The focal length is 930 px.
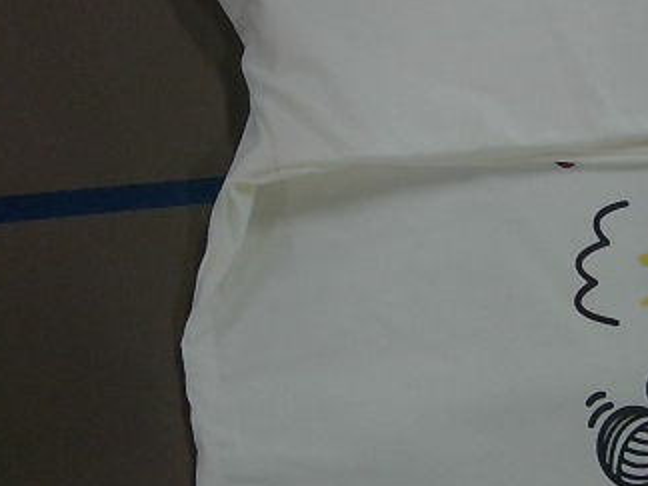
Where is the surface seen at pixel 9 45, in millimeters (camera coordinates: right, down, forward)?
(-118, -75, 363)

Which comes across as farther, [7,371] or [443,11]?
[443,11]

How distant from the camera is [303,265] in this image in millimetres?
347

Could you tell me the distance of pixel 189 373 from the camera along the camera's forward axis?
1.094ft

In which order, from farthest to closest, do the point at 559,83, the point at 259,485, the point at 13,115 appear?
1. the point at 559,83
2. the point at 13,115
3. the point at 259,485

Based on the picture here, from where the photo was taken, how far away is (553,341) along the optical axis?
1.140ft

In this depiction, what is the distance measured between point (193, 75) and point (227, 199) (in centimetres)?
5.5

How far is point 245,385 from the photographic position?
33.3cm

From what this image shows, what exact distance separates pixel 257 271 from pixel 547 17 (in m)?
0.166

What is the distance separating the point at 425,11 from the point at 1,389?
21.7 centimetres

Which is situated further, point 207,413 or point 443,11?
point 443,11

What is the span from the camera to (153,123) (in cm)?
36.0

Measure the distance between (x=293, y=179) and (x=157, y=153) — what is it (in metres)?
0.052

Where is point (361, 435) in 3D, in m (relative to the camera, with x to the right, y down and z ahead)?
(0.013, 0.068, 0.332)

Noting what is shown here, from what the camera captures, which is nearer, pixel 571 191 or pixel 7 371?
pixel 7 371

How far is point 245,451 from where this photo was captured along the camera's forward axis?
1.073 feet

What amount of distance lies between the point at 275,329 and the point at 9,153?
0.380 feet

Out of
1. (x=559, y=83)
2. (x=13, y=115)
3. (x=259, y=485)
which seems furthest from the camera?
(x=559, y=83)

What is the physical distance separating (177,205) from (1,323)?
0.072m

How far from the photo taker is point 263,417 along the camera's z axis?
33.1cm

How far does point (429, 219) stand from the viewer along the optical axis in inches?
14.03

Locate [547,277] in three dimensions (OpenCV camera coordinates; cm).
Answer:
(8.6, 1.3, 35.5)

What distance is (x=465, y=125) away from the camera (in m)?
0.369
